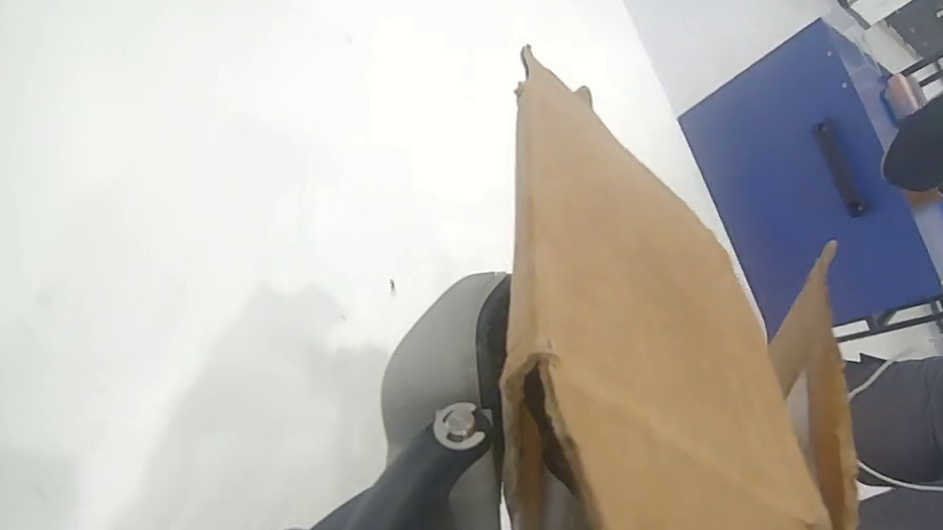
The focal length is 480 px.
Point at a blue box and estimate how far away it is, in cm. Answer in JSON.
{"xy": [758, 154], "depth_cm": 69.9}
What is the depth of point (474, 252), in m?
0.393
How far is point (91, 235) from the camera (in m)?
0.240
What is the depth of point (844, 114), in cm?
63.2
